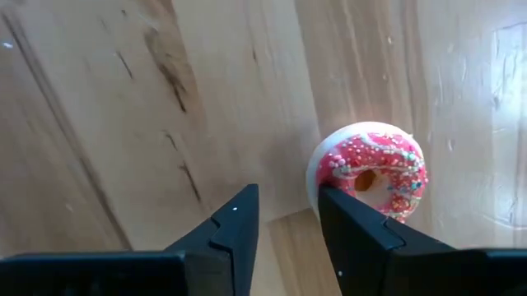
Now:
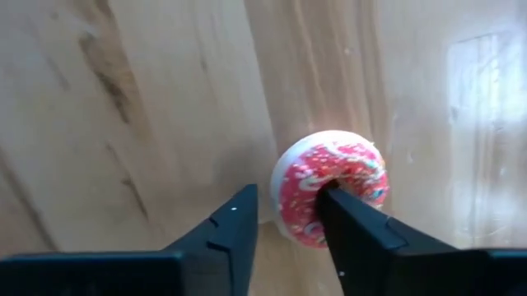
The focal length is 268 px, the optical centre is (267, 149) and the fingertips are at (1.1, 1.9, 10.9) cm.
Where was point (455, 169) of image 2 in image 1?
[496, 160]
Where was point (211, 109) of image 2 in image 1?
[260, 99]
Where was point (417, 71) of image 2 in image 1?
[459, 58]
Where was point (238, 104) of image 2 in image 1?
[284, 93]
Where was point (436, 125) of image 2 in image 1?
[476, 114]
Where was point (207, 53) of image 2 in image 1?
[258, 48]
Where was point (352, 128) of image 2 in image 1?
[393, 117]
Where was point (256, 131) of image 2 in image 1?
[300, 120]
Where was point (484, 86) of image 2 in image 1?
out of view
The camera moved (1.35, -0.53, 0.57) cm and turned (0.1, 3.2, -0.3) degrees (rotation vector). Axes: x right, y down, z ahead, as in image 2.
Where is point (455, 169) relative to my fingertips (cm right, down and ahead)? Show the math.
Same point in image 1: (496, 160)
Lens distortion: small
Without the rotation = (496, 160) rotated by (-0.1, -3.2, 0.3) degrees = (471, 161)
Parallax in x = 471 - 455 = 16 px
Pixels from centre = 471 - 267 = 204 px
Depth = (focal length * move right - pixels from centre * move ahead) / parallax = (268 * 1.35 - 204 * 0.57) / 16 = (361.8 - 116.28) / 16 = 245.52 / 16 = 15.3 cm
Right of the camera ≈ 10.9 cm
Down from the camera ≈ 1.2 cm
From the fingertips = (right, down, depth) - fingertips = (10.9, 1.2, 15.3) - (1.1, 1.9, 10.9) = (9.8, -0.7, 4.4) cm
Is that point where the fingertips would close? no
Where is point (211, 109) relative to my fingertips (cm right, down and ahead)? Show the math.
Same point in image 1: (260, 99)
Lens distortion: small
Without the rotation = (260, 99) rotated by (-0.1, -3.2, 0.3) degrees = (245, 99)
Parallax in x = 245 - 211 = 34 px
Pixels from centre = 245 - 267 = -22 px
Depth = (focal length * move right - pixels from centre * move ahead) / parallax = (268 * 1.35 - (-22) * 0.57) / 34 = (361.8 - (-12.54)) / 34 = 374.34 / 34 = 11.0 cm
Right of the camera = (x - centre x) * depth / focal length = (211 - 267) * 11.0 / 268 = -2.3 cm
Down from the camera = (y - centre y) * depth / focal length = (109 - 149) * 11.0 / 268 = -1.6 cm
From the fingertips = (right, down, depth) - fingertips = (-2.3, -1.6, 11.0) - (1.1, 1.9, 10.9) = (-3.4, -3.5, 0.1) cm
Is that point where the fingertips would close? no
